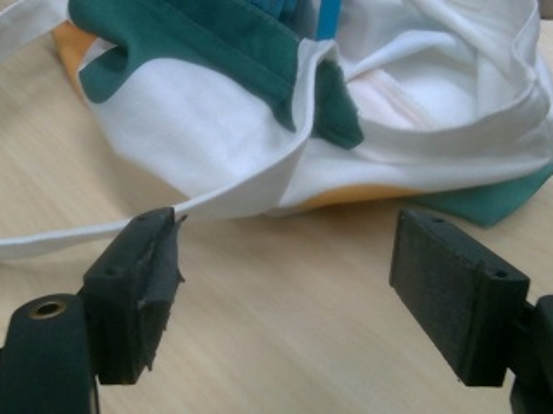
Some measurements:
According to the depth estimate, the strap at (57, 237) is 17 centimetres from the camera.
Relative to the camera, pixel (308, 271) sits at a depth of 18 centimetres.
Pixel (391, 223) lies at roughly 20 centimetres from the camera.
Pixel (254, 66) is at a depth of 19 centimetres.
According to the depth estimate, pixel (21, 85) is 26 centimetres from the camera.
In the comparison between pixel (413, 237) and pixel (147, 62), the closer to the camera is pixel (413, 237).
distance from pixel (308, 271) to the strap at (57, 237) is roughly 12 centimetres
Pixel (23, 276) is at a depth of 18 centimetres.
